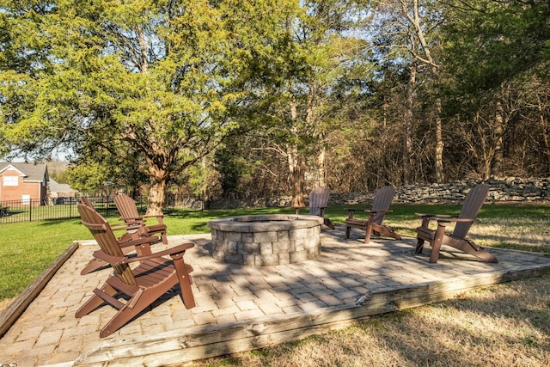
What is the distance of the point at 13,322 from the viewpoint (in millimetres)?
2805

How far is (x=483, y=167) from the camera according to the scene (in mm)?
14906

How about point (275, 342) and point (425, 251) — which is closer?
point (275, 342)

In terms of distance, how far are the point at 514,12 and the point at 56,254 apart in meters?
11.7

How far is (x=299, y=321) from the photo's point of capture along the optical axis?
255cm

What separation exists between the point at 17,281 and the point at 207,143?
10.2 metres

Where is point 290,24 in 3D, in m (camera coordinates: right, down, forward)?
(0.82, -8.63, 17.20)

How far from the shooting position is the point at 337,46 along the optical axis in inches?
677

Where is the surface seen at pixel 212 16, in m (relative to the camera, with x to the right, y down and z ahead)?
(-2.45, -6.55, 12.45)

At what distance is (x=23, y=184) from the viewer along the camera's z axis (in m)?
39.8

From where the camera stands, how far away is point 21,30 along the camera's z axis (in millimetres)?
10953

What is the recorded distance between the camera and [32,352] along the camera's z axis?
7.48 ft

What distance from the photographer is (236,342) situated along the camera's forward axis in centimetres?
238

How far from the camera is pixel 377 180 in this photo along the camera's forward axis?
61.7 ft

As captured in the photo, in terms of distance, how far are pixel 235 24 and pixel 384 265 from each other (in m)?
12.3

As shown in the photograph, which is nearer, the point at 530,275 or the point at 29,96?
the point at 530,275

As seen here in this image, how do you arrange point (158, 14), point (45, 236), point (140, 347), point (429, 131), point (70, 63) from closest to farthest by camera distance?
1. point (140, 347)
2. point (45, 236)
3. point (70, 63)
4. point (158, 14)
5. point (429, 131)

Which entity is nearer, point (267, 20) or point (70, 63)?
point (70, 63)

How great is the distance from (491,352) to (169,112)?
10.4 m

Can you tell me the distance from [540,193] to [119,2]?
18206mm

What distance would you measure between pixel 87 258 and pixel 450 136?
16.8 m

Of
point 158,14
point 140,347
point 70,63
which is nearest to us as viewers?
point 140,347

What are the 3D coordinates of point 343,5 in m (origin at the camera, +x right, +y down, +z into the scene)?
(3.93, -10.24, 18.25)
